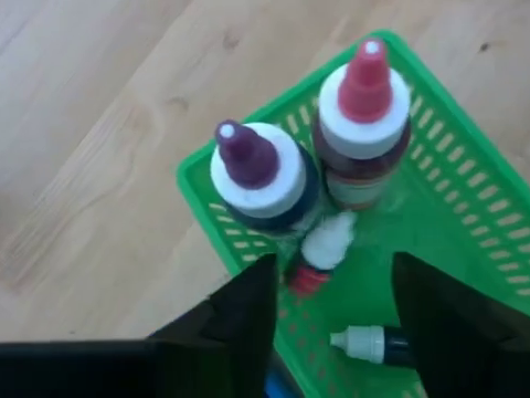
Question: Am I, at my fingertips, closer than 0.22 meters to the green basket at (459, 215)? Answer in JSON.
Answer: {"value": true}

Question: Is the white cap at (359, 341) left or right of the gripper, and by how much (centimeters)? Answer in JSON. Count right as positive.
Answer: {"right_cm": 1.8}

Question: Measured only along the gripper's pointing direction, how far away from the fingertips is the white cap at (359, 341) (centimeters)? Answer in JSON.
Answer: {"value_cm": 3.9}

